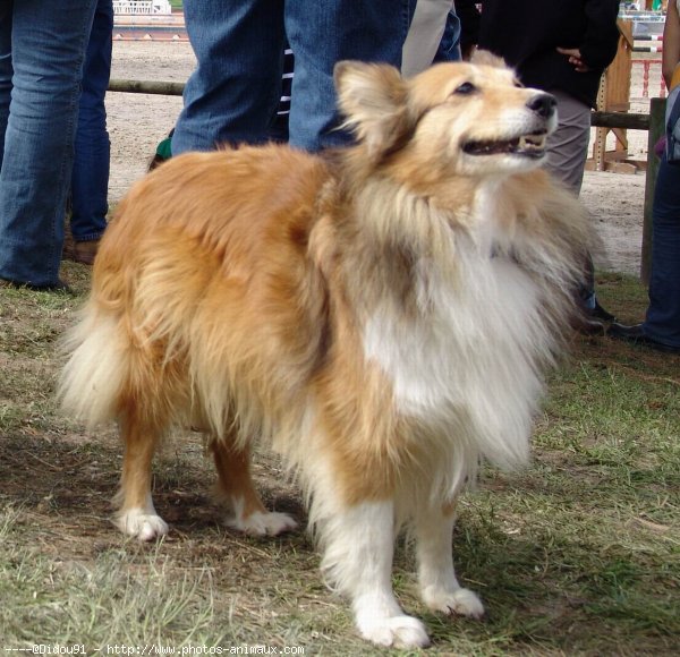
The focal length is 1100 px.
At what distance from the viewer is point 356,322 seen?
262cm

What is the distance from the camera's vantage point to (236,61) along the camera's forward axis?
3586 mm

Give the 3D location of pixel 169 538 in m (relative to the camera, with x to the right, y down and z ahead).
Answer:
(-0.48, 0.59, 3.07)

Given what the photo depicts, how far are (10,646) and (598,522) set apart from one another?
1852 millimetres

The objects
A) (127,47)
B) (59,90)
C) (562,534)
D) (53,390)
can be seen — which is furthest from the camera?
(127,47)

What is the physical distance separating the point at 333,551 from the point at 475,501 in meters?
0.90

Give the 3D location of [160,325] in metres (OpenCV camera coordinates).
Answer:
(-0.49, -0.01, 3.02)

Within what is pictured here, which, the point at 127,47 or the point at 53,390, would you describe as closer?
the point at 53,390

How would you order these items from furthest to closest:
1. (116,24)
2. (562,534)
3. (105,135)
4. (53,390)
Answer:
(116,24)
(105,135)
(53,390)
(562,534)

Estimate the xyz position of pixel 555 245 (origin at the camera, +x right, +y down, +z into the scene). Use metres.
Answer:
(0.54, -0.21, 2.72)

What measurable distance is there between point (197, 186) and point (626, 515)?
1.69 m

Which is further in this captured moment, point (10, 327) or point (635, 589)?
point (10, 327)

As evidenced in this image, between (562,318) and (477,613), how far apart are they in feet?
2.57

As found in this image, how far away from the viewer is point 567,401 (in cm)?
454

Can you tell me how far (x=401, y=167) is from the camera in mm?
2672

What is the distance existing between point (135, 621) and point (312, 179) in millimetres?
1198

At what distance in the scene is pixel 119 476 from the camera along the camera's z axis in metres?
3.46

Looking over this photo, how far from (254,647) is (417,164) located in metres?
1.19

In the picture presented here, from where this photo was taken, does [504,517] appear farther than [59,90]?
No

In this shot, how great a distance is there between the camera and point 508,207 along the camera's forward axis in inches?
104

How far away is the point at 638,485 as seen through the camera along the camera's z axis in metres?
3.70

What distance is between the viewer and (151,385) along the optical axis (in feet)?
10.1

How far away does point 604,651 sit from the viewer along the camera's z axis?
105 inches
